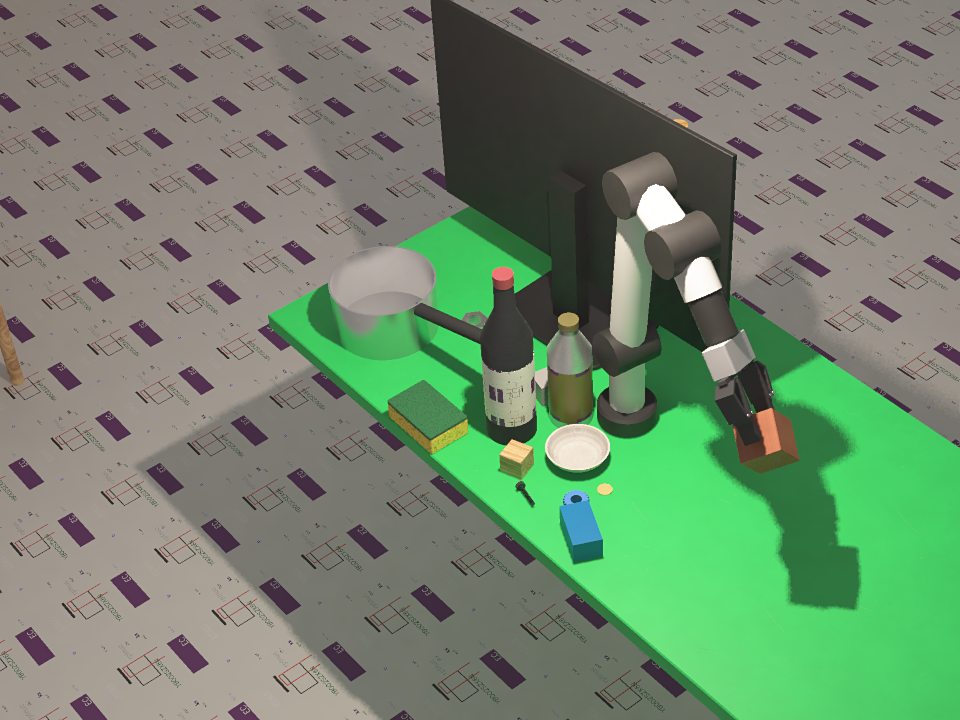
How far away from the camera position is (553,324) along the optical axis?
2888mm

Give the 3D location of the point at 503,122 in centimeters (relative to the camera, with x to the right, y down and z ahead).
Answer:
(3.6, -36.3, 278.9)

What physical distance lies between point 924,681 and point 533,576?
3.814 feet

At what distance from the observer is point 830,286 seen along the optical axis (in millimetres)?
3977

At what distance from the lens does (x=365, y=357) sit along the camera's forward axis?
286.6cm

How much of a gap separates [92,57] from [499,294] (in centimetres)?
260.5

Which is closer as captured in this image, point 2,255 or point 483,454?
point 483,454

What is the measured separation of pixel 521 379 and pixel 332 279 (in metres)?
0.42

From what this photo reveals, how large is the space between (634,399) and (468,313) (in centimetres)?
35.7

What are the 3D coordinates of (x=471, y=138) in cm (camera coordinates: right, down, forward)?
(-1.3, -34.9, 288.0)

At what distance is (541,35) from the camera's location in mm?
4777

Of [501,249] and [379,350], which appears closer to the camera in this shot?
[379,350]

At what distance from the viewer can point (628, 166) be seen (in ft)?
7.84

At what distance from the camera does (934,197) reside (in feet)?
13.73

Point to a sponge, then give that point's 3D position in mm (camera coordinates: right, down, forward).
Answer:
[427, 416], at (-78, 84, 2713)

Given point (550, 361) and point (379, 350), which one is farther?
point (379, 350)

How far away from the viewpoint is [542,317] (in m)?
2.90

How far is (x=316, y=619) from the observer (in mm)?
3366
